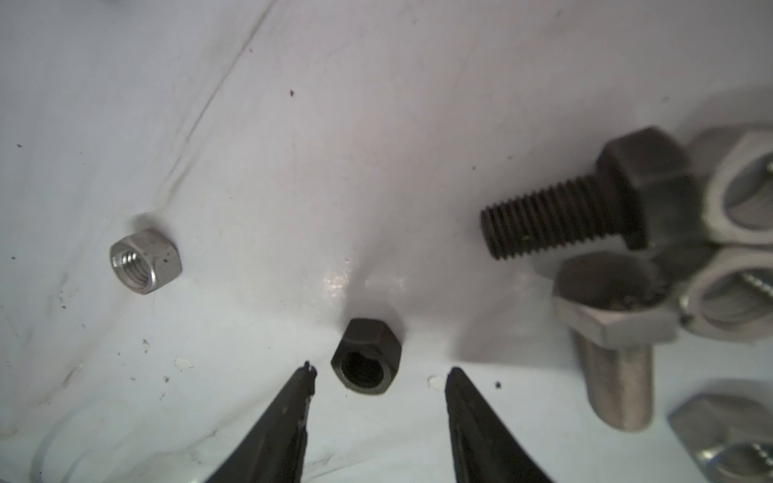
If the photo were a map with north at the top, would the black nut at (x=365, y=355) be south of the dark screw at (x=586, y=204)?
yes

From the camera's view, which side of the dark screw at (x=586, y=204) should you push, left or right, to slide it away from the black nut at (x=365, y=355)?
left

A vertical partition drawn in the image halfway between the black nut at (x=365, y=355) and the dark screw at (x=586, y=204) splits the picture in two. Which part holds the dark screw at (x=586, y=204): right or left?
right

If the camera fired its flash, would the black nut at (x=365, y=355) catch more of that light than the dark screw at (x=586, y=204)?
no

Would a stick that only spans the distance from the camera to the dark screw at (x=586, y=204) be long enough to touch the black nut at (x=365, y=355) from the camera?
no

